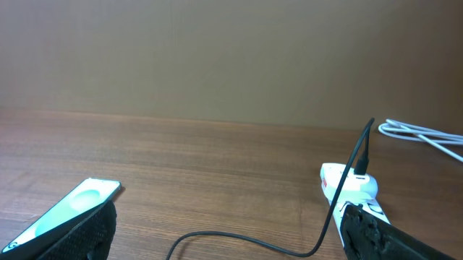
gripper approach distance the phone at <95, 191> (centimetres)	22.2
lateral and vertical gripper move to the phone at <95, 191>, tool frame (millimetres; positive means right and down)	(-213, 171)
